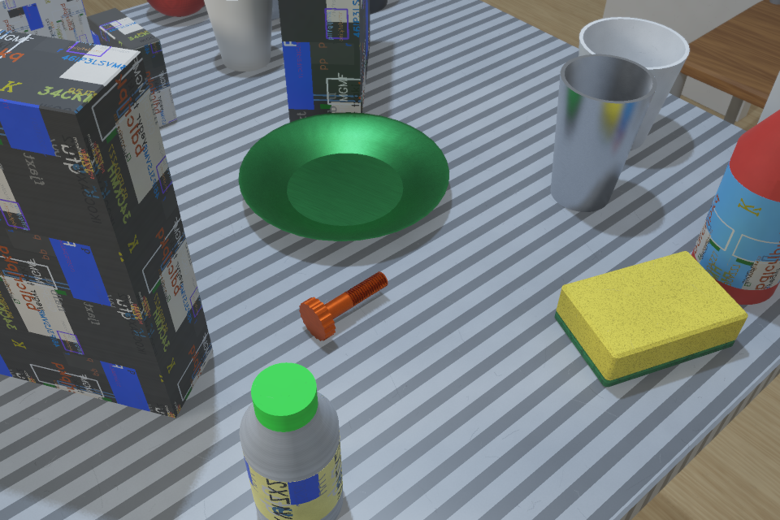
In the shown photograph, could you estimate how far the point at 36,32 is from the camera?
0.715 meters

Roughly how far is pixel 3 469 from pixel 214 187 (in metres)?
0.269

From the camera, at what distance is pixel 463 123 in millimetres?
681

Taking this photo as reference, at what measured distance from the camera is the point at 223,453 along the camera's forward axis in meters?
0.432

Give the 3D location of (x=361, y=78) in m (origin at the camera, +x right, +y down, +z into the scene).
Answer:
(-0.025, -0.163, 0.666)

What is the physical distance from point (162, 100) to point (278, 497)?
41.6 cm

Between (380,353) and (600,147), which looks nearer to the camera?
(380,353)

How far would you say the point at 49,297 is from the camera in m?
0.395

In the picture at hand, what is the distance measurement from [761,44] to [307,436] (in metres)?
1.555

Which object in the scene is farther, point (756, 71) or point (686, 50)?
point (756, 71)

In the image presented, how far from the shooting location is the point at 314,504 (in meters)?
0.374

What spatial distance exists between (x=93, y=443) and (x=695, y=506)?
1.163 metres

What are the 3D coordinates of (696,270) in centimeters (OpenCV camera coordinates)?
(20.7, 0.7, 50.1)

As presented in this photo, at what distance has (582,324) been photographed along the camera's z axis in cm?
47.5

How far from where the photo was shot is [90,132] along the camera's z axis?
12.24 inches

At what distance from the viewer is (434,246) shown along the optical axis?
0.562 metres
